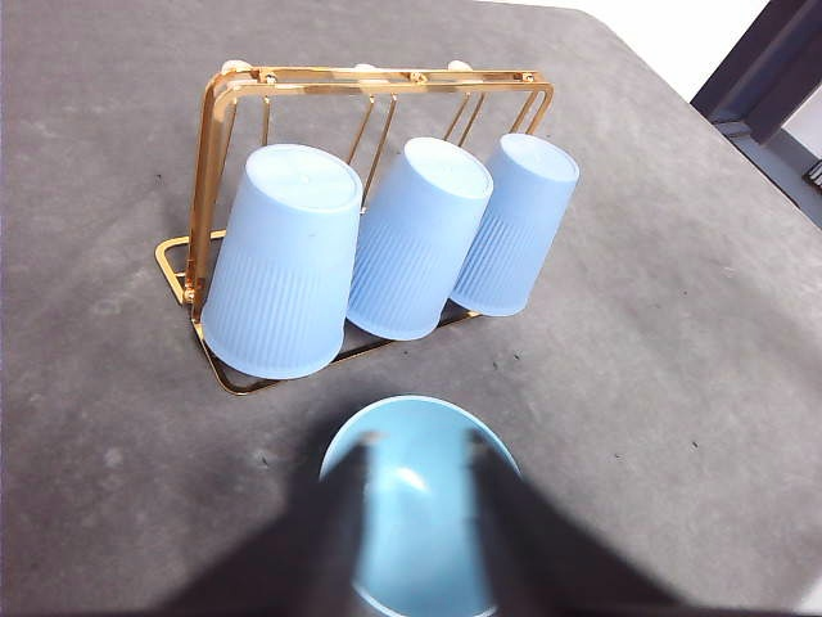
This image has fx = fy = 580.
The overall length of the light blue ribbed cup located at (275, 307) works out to 123 millimeters.
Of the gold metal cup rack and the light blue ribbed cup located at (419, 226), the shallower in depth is the light blue ribbed cup.
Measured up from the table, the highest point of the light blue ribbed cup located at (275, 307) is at 153 millimeters.
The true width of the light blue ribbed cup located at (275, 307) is 66 millimeters.
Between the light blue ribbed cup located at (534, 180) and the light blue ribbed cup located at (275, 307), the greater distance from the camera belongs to the light blue ribbed cup located at (534, 180).
